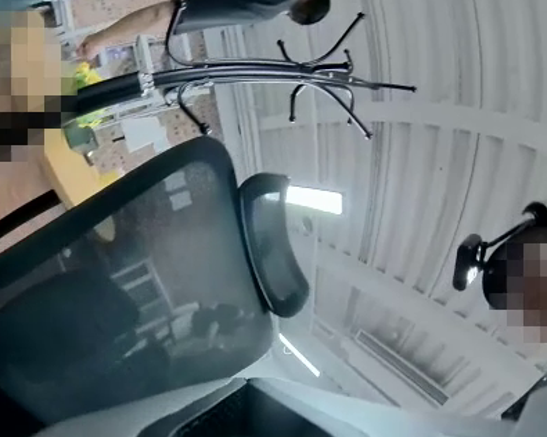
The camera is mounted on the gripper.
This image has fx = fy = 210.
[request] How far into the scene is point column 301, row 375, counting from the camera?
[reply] 3.3 m
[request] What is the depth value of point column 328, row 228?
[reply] 2.7 m
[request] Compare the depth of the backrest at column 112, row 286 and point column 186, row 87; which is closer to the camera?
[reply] the backrest at column 112, row 286
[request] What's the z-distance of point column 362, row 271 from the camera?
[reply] 2.3 m
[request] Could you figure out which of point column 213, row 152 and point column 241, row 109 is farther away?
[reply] point column 241, row 109
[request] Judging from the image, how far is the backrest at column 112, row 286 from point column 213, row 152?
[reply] 0.3 m
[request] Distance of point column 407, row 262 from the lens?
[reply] 1.9 m
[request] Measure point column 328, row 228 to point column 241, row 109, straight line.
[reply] 1.9 m
